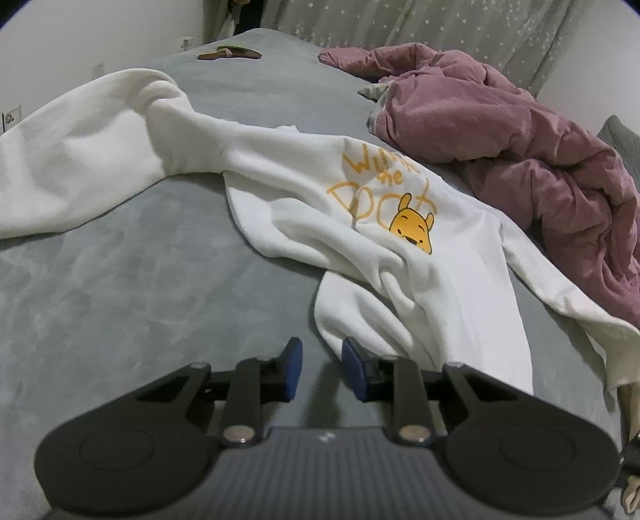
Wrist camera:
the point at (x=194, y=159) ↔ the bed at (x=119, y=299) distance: 135mm
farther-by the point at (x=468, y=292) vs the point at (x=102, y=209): 76mm
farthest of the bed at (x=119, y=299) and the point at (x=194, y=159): The point at (x=194, y=159)
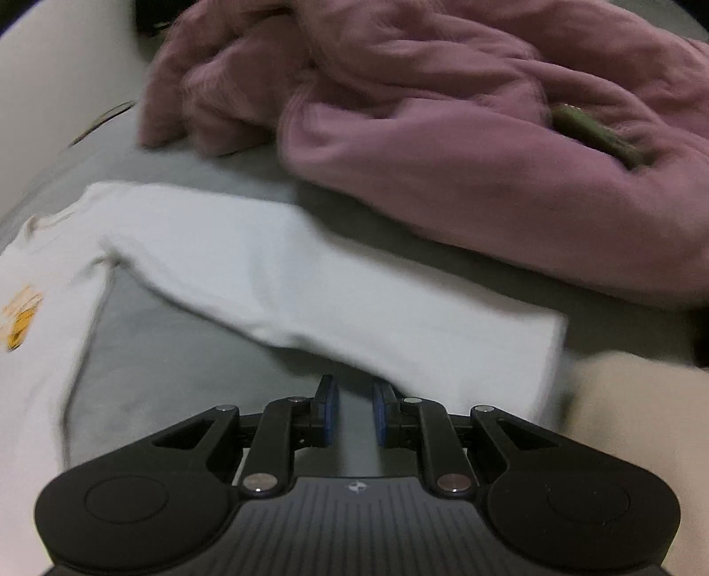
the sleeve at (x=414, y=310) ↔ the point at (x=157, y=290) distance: 181mm
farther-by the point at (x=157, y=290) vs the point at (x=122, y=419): 57mm
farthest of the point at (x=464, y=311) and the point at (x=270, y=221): The point at (x=270, y=221)
